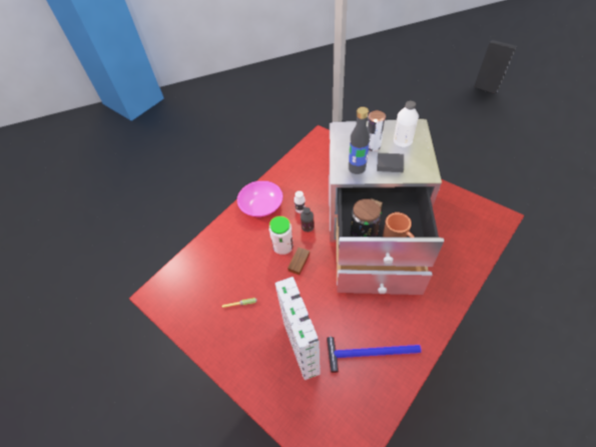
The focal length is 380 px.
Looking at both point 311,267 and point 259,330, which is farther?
point 311,267

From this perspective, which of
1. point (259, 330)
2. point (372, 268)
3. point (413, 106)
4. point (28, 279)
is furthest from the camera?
point (28, 279)

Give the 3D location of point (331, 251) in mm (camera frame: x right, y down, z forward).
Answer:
(128, 109, 1501)

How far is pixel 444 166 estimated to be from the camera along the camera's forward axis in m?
2.708

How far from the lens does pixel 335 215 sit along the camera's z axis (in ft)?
4.557

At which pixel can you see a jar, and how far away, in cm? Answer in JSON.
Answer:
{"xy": [365, 218], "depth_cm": 118.5}

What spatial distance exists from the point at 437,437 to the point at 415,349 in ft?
2.578

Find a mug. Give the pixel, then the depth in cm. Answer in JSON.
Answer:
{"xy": [397, 225], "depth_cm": 129.4}

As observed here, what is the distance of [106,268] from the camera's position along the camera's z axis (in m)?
2.355

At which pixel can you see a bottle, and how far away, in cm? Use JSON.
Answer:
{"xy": [307, 219], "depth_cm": 149.6}

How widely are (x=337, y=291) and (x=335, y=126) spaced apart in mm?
603

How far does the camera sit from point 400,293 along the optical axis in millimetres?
1353

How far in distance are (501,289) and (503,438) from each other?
0.747 m

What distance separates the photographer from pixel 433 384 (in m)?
1.870

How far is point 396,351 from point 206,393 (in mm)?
1102

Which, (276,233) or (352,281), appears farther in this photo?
(276,233)

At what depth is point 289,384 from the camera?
1.211m

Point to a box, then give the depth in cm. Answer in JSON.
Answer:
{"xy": [390, 162], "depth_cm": 126.3}

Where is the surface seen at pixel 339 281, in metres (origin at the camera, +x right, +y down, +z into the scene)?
(0.138, 0.197, 1.305)

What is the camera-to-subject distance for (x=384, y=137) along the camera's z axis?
1369mm

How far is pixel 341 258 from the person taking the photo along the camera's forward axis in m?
1.220
